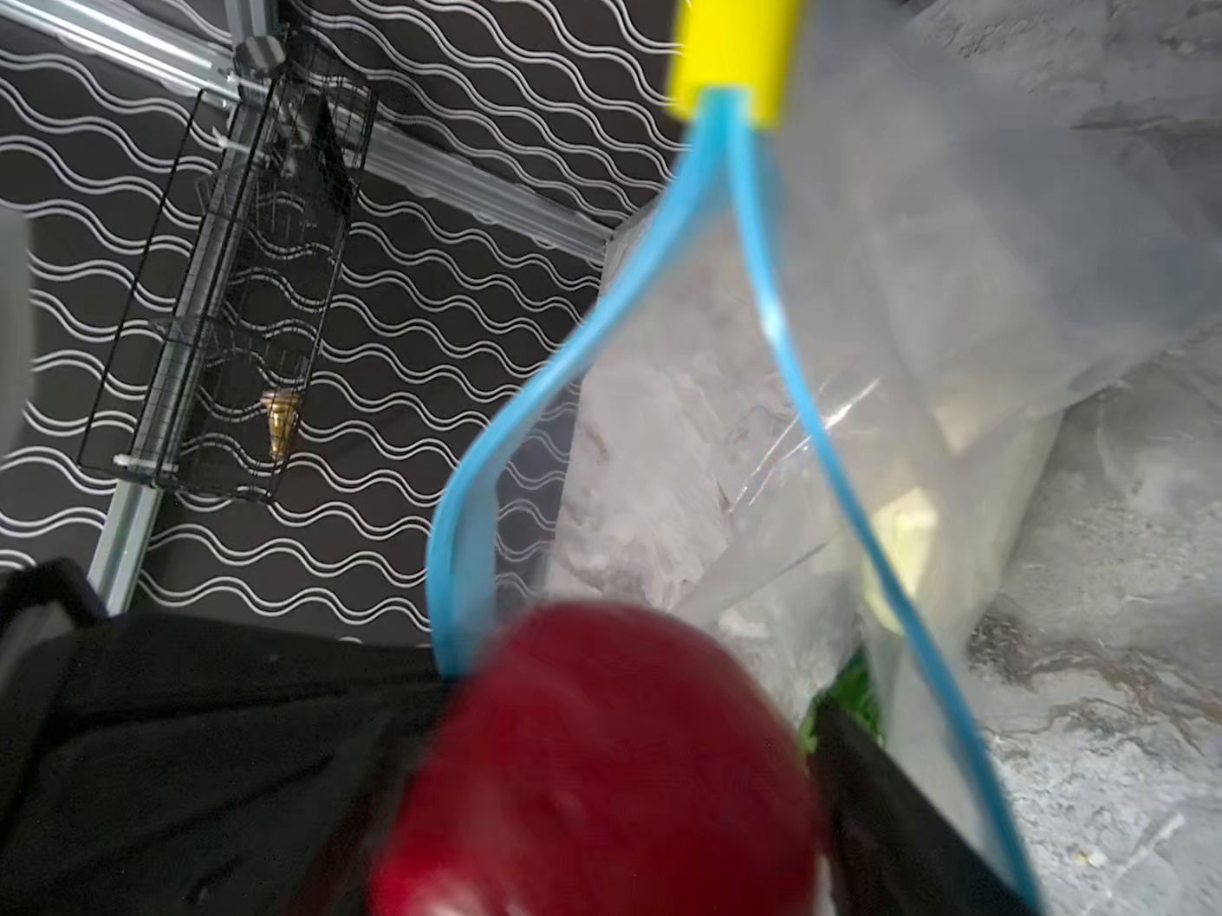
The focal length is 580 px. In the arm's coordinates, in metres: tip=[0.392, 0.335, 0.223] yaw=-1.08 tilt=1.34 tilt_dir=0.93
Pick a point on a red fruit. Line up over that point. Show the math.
Red fruit: at (612, 802)
Spot straight below the gripper: (1189, 784)
Error right in the image ≈ 0.016 m (measured parallel to the ground, though from here the point appears left of the landing spot)
Error up in the image ≈ -0.008 m
Image right, in the arm's axes = (cos(yaw), sin(yaw)) = (cos(-1.08), sin(-1.08)) = (0.471, -0.882)
Image up, in the arm's axes = (-sin(yaw), cos(yaw)) = (0.882, 0.471)
Move = error right * image right + error up * image up = 0.016 * (0.471, -0.882) + (-0.008) * (0.882, 0.471) = (0.000, -0.018) m
Target = tip + move = (0.392, 0.335) + (0.000, -0.018) = (0.392, 0.317) m
Distance to move = sqrt(0.000^2 + (-0.018)^2) = 0.018 m
Lined up before moving (within 0.02 m)? 0.018 < 0.02, so yes
